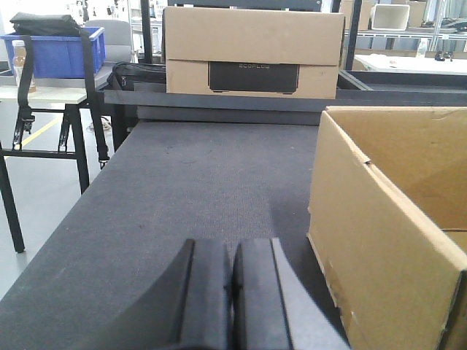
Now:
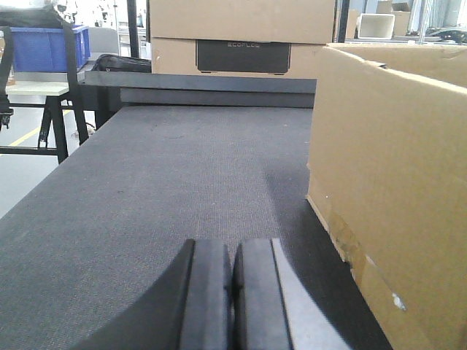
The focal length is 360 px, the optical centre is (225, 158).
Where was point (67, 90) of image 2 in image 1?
[85, 97]
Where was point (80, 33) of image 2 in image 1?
[96, 39]
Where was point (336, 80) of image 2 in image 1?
[332, 151]
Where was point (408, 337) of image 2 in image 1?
out of view
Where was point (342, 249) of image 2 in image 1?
[335, 296]
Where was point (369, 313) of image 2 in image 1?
out of view
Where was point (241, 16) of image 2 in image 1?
[252, 39]
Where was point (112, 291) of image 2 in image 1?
hidden
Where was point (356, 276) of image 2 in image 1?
[344, 324]
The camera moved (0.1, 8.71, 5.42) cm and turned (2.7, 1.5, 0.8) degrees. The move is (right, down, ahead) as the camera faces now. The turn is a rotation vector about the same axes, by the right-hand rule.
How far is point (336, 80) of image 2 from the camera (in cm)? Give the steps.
In image 1: (332, 151)
Lens distortion: small
Without the rotation = (332, 151) rotated by (-2.7, -1.5, -0.8) degrees = (322, 167)
Parallax in y = 167 - 80 = 87 px
Pixels from centre = 167 - 158 = 9 px
Depth = (focal length * move down - pixels from centre * move ahead) / parallax = (360 * 8.71 - 9 * 5.42) / 87 = (3135.6 - 48.78) / 87 = 3086.82 / 87 = 35.5 cm
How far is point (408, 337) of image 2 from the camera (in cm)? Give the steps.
In image 1: out of view, so can't triangulate
Depth ~ 24.4 cm
